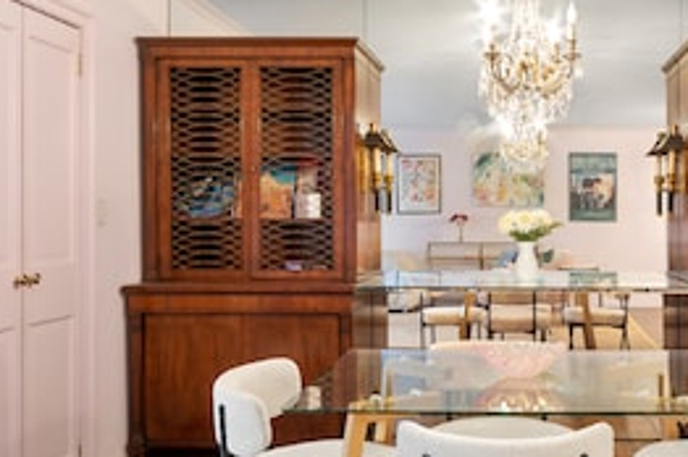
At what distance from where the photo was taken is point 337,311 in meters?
3.96

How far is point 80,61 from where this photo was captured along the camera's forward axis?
3.86 m

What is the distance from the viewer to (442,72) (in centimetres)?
671

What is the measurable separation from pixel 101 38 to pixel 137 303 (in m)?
1.31

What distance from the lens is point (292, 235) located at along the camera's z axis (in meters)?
4.22

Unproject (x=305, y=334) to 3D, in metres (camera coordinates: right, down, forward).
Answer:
(-0.16, 0.53, 4.00)

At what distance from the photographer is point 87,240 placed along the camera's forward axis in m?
3.91

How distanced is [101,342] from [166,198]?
0.80 m

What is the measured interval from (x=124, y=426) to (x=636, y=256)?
7.46m

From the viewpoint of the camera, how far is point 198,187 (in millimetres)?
4353

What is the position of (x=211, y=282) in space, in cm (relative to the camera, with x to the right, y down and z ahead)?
(-64, 28, 423)

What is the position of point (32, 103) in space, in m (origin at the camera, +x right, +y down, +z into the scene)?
(-1.25, -0.52, 3.56)

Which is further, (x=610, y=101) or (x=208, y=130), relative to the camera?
(x=610, y=101)

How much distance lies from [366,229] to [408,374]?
6.29ft

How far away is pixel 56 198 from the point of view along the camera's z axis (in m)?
3.73

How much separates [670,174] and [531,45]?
5.46 ft

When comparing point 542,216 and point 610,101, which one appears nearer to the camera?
point 542,216

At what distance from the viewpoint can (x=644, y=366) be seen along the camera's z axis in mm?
2503

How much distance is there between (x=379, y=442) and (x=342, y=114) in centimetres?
184

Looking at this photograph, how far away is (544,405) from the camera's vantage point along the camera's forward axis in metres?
2.00
